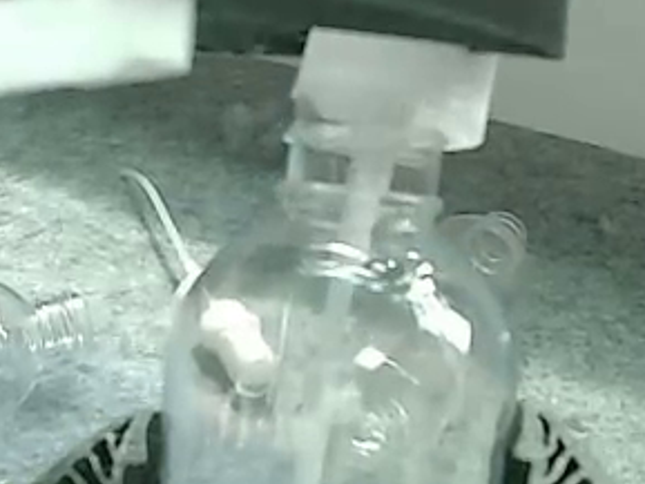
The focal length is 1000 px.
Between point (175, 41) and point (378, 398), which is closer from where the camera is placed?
point (175, 41)

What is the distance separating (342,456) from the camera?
11.4cm

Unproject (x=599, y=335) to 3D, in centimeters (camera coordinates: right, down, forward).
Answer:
(9.6, 3.2, 34.6)

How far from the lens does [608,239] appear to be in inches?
15.64

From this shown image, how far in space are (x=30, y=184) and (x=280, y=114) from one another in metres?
0.109

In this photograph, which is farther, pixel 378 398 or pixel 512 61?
pixel 512 61

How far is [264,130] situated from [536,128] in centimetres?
13.5

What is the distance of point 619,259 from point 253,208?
0.475 ft

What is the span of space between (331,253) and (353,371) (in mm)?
14

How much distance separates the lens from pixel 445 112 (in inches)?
4.28

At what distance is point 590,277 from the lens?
1.231 ft

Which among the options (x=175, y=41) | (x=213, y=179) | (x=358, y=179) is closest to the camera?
(x=175, y=41)

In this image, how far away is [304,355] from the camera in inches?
4.46

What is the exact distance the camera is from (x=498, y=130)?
47.4cm

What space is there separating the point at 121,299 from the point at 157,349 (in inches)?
1.18

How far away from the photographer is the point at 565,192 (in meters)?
0.427

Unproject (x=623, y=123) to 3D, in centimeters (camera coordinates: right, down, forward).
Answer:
(13.7, -5.4, 45.6)

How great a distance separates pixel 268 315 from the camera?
115 mm

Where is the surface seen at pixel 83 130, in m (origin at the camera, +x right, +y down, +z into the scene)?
(-0.106, -0.050, 0.451)

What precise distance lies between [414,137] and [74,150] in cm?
34.8

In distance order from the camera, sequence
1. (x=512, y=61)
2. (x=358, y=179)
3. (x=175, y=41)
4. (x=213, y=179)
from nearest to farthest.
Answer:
(x=175, y=41)
(x=358, y=179)
(x=213, y=179)
(x=512, y=61)

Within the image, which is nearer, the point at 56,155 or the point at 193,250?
the point at 193,250

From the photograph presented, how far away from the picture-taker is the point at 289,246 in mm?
114
